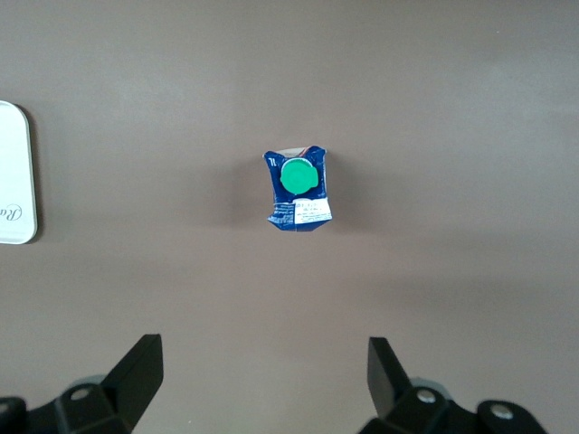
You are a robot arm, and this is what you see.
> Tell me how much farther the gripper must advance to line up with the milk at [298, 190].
About 17 cm.
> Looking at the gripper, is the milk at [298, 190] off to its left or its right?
That's right.
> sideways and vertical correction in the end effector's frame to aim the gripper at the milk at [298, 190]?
It's 2 cm right and 7 cm up.
